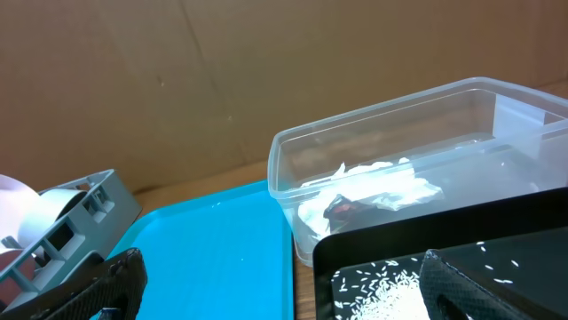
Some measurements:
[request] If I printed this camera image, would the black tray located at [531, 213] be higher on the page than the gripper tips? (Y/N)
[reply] Y.
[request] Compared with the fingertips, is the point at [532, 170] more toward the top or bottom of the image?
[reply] The point at [532, 170] is nearer the top of the image than the fingertips.
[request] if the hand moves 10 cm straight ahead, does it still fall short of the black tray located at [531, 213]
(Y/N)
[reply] Y
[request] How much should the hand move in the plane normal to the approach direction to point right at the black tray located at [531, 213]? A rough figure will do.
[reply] Shift 24 cm right and 9 cm down.
